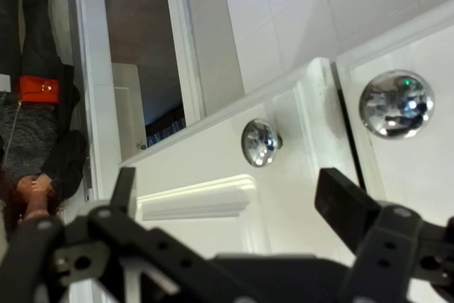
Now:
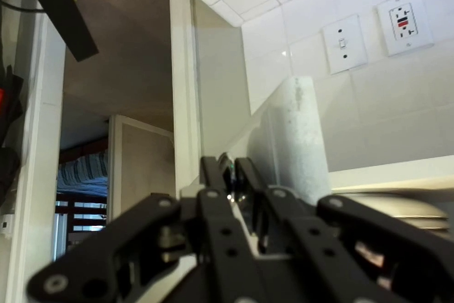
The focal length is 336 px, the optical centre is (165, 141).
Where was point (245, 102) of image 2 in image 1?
[232, 45]
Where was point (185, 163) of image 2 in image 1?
[190, 117]
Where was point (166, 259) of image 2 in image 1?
on the gripper
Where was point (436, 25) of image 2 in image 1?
out of view
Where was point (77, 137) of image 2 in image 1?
[166, 103]
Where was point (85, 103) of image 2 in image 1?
[160, 70]
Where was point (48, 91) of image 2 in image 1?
[97, 72]
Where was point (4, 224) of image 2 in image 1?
[87, 197]
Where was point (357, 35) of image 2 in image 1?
out of view
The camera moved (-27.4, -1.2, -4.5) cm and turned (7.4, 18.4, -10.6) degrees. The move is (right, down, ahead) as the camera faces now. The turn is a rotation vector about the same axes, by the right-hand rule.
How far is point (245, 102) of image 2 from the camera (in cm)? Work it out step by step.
In image 1: (232, 45)
Lens distortion: small
Corrected for the turn = (232, 45) rotated by (-7.4, -18.4, 10.6) degrees = (135, 95)
Disparity in x = 135 − 245 = -110 px
Pixels from centre = 135 − 165 = -30 px
Depth = (focal length × move right − pixels from centre × move ahead) / disparity = (336 × (-27.4) − (-30) × (-4.5)) / (-110) = (-9206.4 − 135) / (-110) = -9341.4 / (-110) = 84.9 cm
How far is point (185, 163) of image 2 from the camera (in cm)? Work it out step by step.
In image 1: (190, 117)
Lens distortion: small
Corrected for the turn = (190, 117) rotated by (-7.4, -18.4, 10.6) degrees = (81, 155)
Disparity in x = 81 − 185 = -104 px
Pixels from centre = 81 − 165 = -84 px
Depth = (focal length × move right − pixels from centre × move ahead) / disparity = (336 × (-27.4) − (-84) × (-4.5)) / (-104) = (-9206.4 − 378) / (-104) = -9584.4 / (-104) = 92.2 cm
